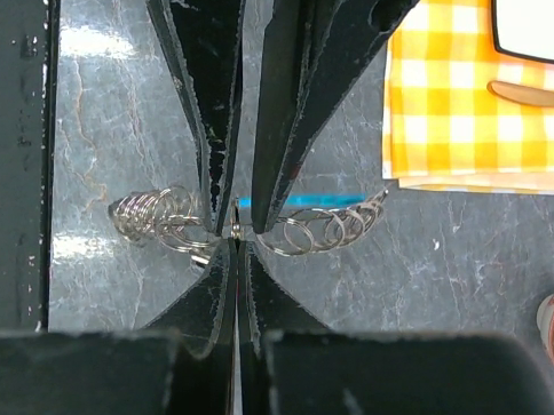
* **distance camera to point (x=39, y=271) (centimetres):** 35.2
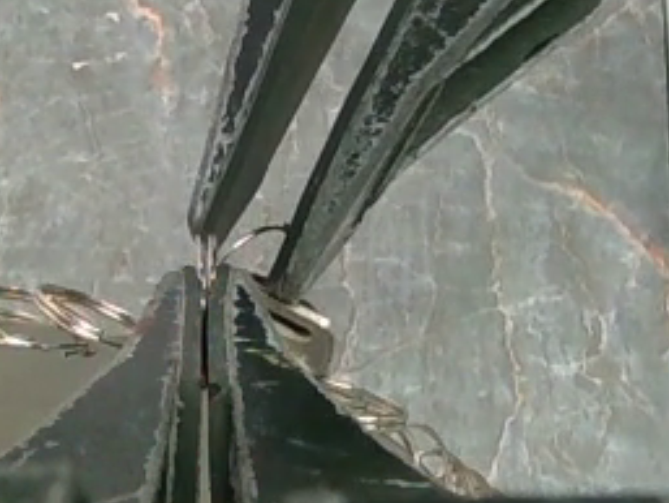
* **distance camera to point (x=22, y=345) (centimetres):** 16.7
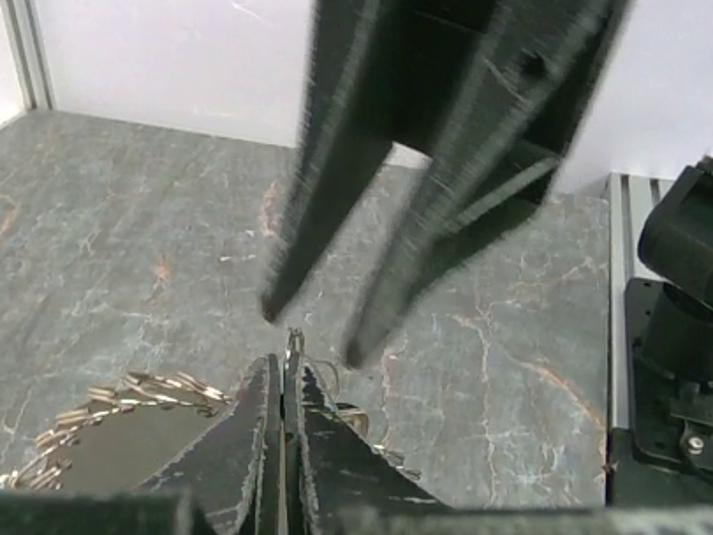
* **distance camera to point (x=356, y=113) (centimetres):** 18.1
